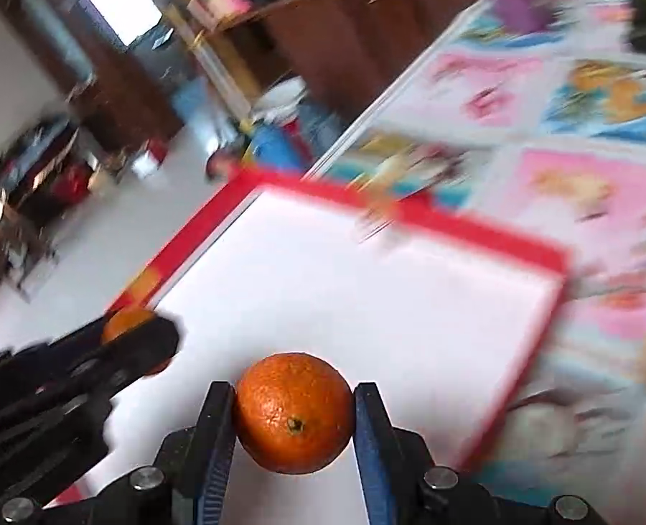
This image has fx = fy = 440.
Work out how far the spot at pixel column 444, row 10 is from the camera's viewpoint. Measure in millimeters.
1232 millimeters
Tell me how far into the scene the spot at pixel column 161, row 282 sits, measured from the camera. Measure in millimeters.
324 millimeters
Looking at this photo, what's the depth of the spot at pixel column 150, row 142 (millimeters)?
3212 millimeters
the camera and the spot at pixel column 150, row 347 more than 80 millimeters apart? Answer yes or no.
yes
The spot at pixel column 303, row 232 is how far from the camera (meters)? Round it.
0.31 meters
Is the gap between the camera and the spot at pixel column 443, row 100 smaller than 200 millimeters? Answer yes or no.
no
